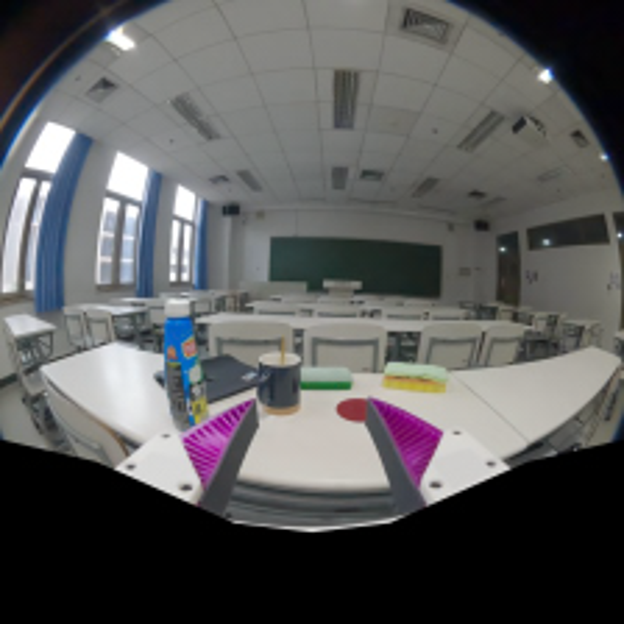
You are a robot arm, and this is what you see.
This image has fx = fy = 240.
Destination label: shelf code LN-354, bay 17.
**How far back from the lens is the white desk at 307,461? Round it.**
29 centimetres

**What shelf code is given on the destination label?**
The shelf code is LN-354.

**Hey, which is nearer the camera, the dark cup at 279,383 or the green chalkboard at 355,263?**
The dark cup

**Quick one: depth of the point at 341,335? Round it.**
121 centimetres

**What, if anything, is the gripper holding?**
Nothing

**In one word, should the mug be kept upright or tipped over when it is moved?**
Upright

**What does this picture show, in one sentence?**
A wide-angle view from a gripper shows a classroom with rows of white desks and chairs, with a bottle, a mug and a few other items on the nearest desk.

